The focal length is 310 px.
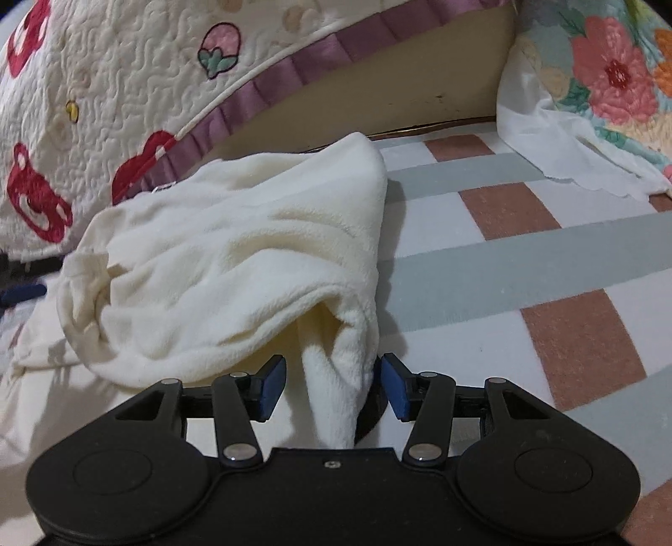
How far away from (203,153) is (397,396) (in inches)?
17.16

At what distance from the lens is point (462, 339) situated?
0.535 ft

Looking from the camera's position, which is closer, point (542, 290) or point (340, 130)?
point (542, 290)

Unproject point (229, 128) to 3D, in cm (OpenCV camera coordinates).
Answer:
(-14.0, -22.0, 37.0)

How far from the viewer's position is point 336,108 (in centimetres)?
35.9

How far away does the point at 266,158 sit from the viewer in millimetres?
326

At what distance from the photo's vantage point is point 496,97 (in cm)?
32.8

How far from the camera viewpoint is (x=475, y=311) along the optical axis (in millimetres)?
171

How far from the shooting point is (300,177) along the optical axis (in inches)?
10.06

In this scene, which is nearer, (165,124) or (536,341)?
(536,341)

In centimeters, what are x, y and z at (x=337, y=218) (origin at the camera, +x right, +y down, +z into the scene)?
(0.3, -4.3, 18.6)

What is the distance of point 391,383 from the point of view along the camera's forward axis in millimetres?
116

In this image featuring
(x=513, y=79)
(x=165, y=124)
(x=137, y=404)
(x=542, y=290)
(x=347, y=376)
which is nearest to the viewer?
(x=137, y=404)

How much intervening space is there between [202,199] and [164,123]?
0.162 meters

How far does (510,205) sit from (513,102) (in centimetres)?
20.7

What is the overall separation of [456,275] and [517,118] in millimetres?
275

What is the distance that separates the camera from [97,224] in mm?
378

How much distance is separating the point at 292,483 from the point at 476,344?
0.140 metres

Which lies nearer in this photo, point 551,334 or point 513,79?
point 551,334

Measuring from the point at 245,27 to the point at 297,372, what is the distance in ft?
1.311

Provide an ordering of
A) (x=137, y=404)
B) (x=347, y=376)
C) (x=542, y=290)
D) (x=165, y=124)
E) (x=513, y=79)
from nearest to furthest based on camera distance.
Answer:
(x=137, y=404)
(x=347, y=376)
(x=542, y=290)
(x=513, y=79)
(x=165, y=124)

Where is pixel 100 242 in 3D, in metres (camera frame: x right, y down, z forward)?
(-0.361, -0.074, 0.385)

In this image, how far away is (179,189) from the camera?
37.0 cm
